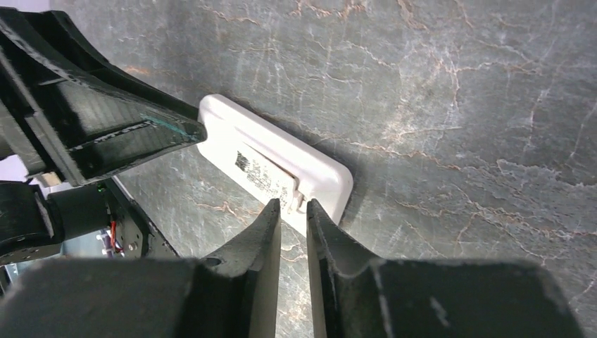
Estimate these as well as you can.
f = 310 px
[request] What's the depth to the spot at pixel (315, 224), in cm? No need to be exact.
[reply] Measured from the camera, the spot at pixel (315, 224) is 11 centimetres away.
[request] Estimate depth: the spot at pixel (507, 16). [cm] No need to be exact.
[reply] The spot at pixel (507, 16) sits 11 centimetres from the camera.
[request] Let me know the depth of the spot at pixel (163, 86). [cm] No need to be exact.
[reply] Seen from the camera, the spot at pixel (163, 86) lies at a depth of 28 centimetres.
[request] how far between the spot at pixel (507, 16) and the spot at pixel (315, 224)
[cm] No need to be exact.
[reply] The spot at pixel (507, 16) and the spot at pixel (315, 224) sit about 11 centimetres from each other.
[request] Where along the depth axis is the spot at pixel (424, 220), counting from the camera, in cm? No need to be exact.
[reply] Measured from the camera, the spot at pixel (424, 220) is 15 centimetres away.
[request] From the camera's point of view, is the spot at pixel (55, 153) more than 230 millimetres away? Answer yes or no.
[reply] No.
